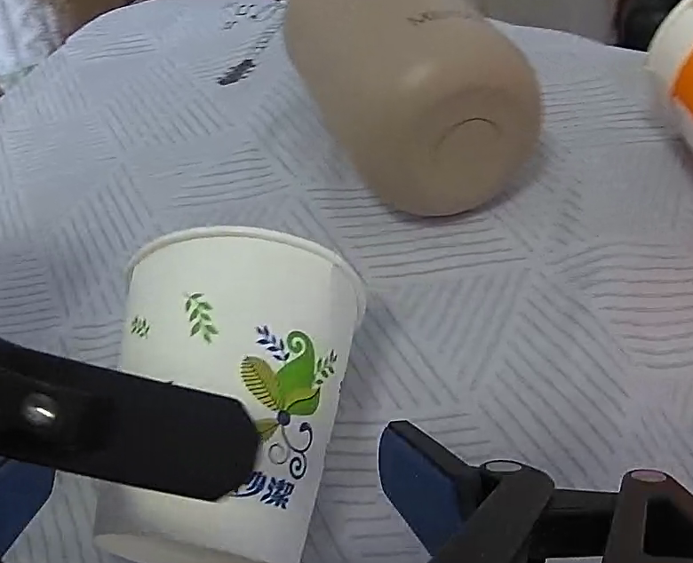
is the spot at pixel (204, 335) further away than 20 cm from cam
no

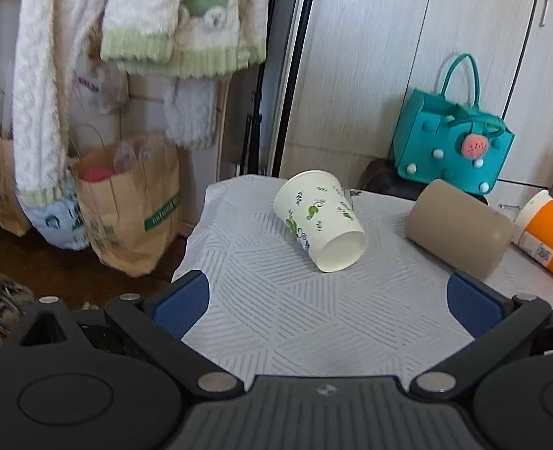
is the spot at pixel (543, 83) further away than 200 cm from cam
no

